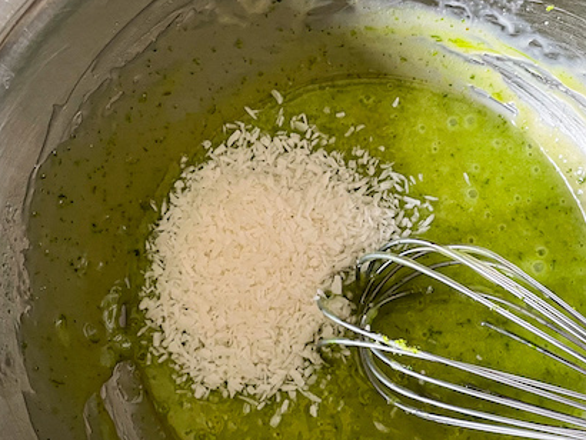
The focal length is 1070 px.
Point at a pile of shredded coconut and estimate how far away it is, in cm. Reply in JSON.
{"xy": [263, 256], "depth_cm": 36.3}
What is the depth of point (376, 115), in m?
0.383
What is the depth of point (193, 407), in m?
0.370
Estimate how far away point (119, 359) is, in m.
0.363
